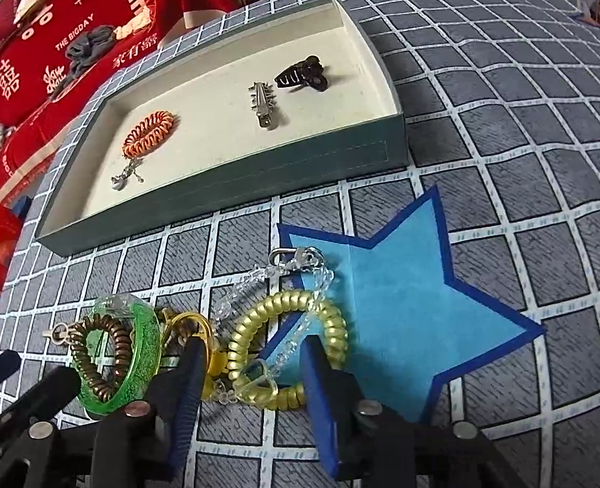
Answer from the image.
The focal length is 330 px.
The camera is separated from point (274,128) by 21.9 cm.
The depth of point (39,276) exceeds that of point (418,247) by 10.0 cm.
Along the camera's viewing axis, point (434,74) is 20.1 cm out.
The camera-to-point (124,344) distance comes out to 15.7 cm.
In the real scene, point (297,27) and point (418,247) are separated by 25.9 cm, point to point.
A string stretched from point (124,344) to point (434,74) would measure 26.9 cm.
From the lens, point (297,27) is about 27.7 cm away.
